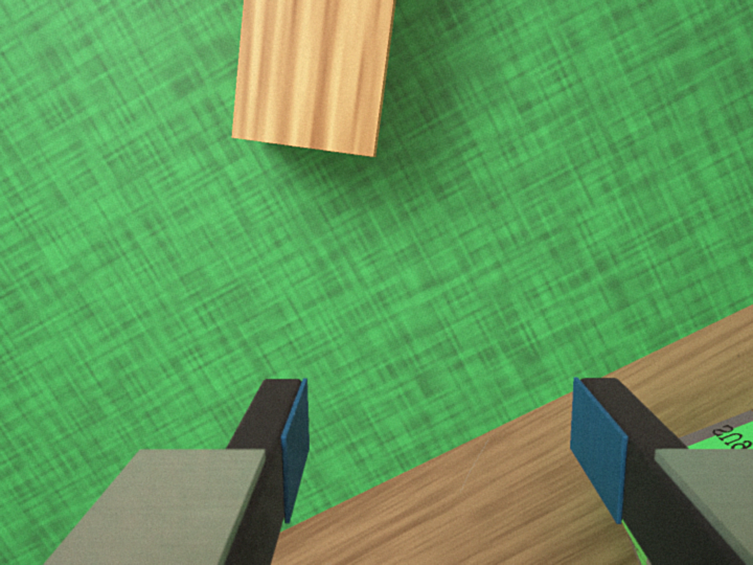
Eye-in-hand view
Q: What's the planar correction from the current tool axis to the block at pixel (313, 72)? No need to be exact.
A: I'd say 30 mm to the left and 71 mm up.
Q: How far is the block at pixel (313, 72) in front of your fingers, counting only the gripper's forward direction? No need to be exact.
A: Around 52 mm forward.
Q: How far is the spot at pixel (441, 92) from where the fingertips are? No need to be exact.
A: 116 mm in a straight line.
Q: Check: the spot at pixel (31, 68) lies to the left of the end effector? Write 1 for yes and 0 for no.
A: 1
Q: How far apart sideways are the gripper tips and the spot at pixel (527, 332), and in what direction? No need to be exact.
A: Estimate: 37 mm to the right.
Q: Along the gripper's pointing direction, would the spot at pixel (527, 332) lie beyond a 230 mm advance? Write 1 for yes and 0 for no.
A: 0
